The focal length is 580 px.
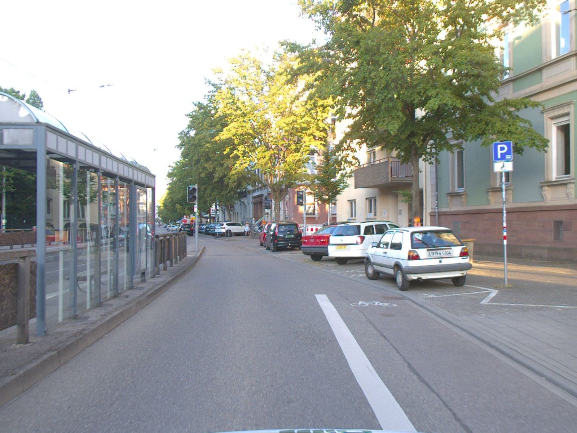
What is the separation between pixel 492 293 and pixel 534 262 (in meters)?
7.29

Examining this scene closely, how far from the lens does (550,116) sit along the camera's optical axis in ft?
64.9

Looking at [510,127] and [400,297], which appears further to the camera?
[510,127]

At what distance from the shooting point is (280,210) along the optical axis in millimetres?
53694

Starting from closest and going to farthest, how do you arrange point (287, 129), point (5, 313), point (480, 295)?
point (5, 313) → point (480, 295) → point (287, 129)

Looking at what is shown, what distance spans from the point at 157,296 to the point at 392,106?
8.56 metres

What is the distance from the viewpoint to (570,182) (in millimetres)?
18585

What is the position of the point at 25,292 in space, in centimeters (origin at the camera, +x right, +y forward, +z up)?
(-302, 671, -83)

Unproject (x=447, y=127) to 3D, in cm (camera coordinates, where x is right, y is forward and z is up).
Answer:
(605, 2211, 324)

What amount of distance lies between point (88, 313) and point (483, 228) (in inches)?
715

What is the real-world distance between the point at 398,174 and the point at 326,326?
21.5 metres

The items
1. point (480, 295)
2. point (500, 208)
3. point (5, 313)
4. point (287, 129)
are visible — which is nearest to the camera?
point (5, 313)

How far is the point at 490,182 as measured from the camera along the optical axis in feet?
76.3

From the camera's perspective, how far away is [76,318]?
8.55m

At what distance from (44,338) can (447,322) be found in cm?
599

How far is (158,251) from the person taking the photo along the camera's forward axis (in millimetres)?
15965

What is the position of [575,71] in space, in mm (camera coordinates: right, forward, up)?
(9194, 18567, 4438)

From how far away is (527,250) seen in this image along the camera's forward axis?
67.5 feet

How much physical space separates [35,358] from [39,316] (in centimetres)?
112

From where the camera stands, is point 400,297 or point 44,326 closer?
point 44,326

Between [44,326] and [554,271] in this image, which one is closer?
[44,326]

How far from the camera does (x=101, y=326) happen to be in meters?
7.99

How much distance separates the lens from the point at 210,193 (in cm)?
6669
